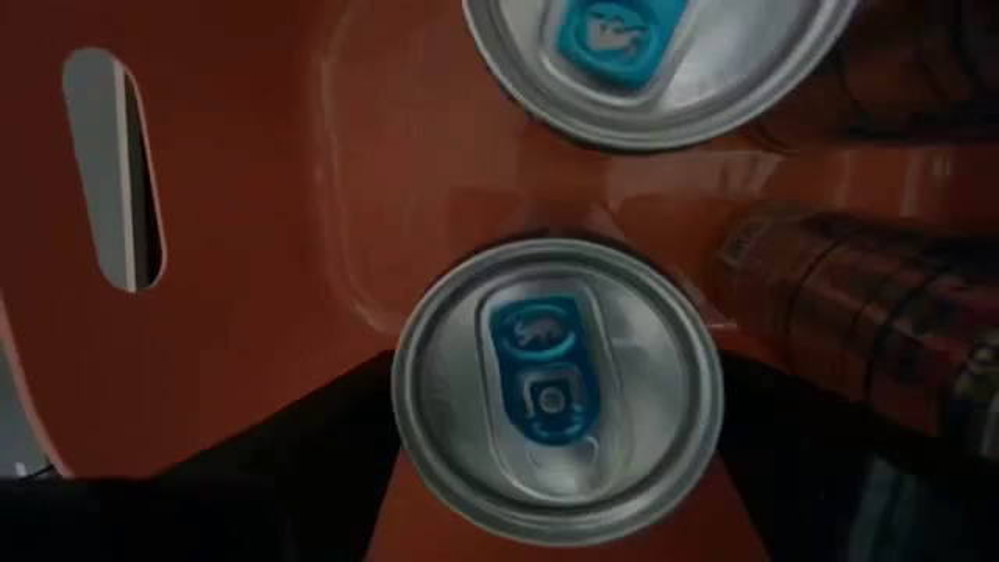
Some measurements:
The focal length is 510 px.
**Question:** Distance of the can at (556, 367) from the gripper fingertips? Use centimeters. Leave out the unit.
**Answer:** 3.0

